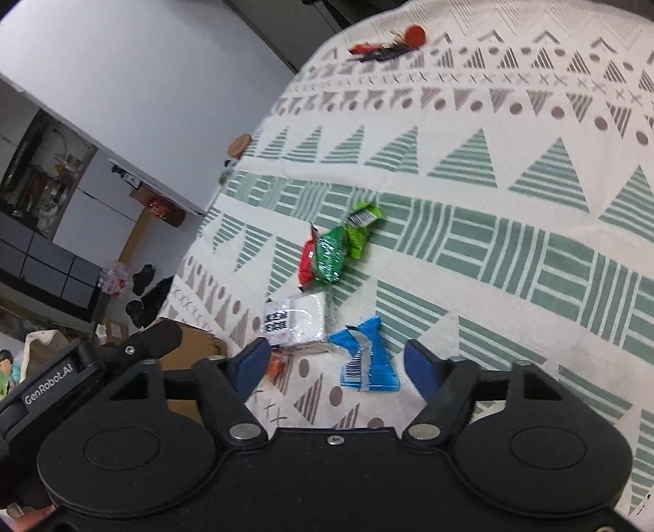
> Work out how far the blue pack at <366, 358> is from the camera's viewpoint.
21.5 cm
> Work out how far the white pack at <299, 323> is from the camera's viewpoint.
26.5 cm
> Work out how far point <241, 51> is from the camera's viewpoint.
119.2 cm
